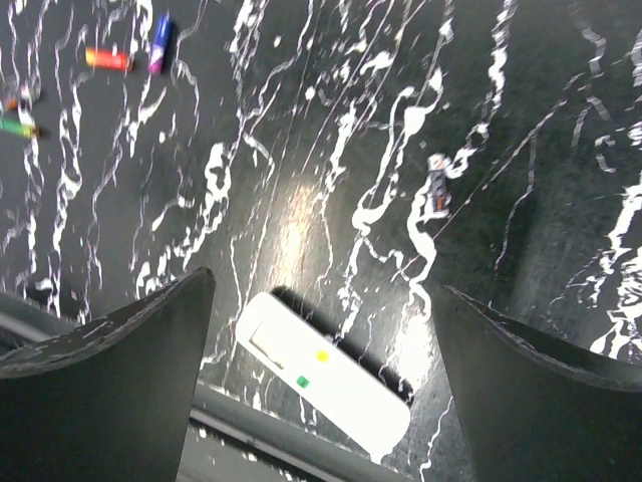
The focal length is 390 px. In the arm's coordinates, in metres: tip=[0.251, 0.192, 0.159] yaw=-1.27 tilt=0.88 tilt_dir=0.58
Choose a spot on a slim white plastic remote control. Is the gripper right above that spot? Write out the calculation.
Slim white plastic remote control: at (324, 376)
Going straight down, the gripper lands at: (386, 265)
Gap right in the picture: about -0.043 m
Gap up in the picture: about -0.080 m
Picture right, in the arm's axes = (cos(yaw), sin(yaw)) = (cos(-1.27), sin(-1.27)) = (0.296, -0.955)
Picture up, in the arm's axes = (-sin(yaw), cos(yaw)) = (0.955, 0.296)
Move = gap right * picture right + gap up * picture up = -0.043 * (0.296, -0.955) + (-0.080) * (0.955, 0.296) = (-0.089, 0.017) m
Target = tip + move = (0.251, 0.192) + (-0.089, 0.017) = (0.162, 0.209) m
Distance to move = sqrt((-0.089)^2 + 0.017^2) = 0.091 m
Lined up (within 0.02 m)? 0.091 >= 0.02, so no
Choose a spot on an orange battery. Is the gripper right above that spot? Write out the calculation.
Orange battery: at (105, 59)
Going straight down, the gripper lands at: (386, 265)
Gap right in the picture: about -0.236 m
Gap up in the picture: about 0.176 m
Picture right, in the arm's axes = (cos(yaw), sin(yaw)) = (cos(-1.27), sin(-1.27)) = (0.296, -0.955)
Picture up, in the arm's axes = (-sin(yaw), cos(yaw)) = (0.955, 0.296)
Move = gap right * picture right + gap up * picture up = -0.236 * (0.296, -0.955) + 0.176 * (0.955, 0.296) = (0.098, 0.277) m
Target = tip + move = (0.251, 0.192) + (0.098, 0.277) = (0.349, 0.469) m
Distance to move = sqrt(0.098^2 + 0.277^2) = 0.294 m
Lined up (within 0.02 m)? 0.294 >= 0.02, so no
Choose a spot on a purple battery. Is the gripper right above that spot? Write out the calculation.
Purple battery: at (164, 27)
Going straight down, the gripper lands at: (386, 265)
Gap right in the picture: about -0.176 m
Gap up in the picture: about 0.193 m
Picture right, in the arm's axes = (cos(yaw), sin(yaw)) = (cos(-1.27), sin(-1.27)) = (0.296, -0.955)
Picture up, in the arm's axes = (-sin(yaw), cos(yaw)) = (0.955, 0.296)
Move = gap right * picture right + gap up * picture up = -0.176 * (0.296, -0.955) + 0.193 * (0.955, 0.296) = (0.132, 0.225) m
Target = tip + move = (0.251, 0.192) + (0.132, 0.225) = (0.383, 0.417) m
Distance to move = sqrt(0.132^2 + 0.225^2) = 0.261 m
Lined up (within 0.02 m)? 0.261 >= 0.02, so no
